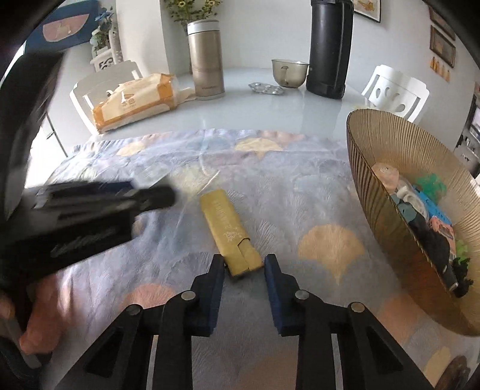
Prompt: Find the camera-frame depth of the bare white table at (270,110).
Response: 296 millimetres

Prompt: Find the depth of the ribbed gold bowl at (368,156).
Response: 160 millimetres

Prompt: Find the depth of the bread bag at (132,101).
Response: 275 millimetres

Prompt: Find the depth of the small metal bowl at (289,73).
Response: 368 millimetres

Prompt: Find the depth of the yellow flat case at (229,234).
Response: 131 millimetres

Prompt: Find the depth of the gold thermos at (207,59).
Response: 281 millimetres

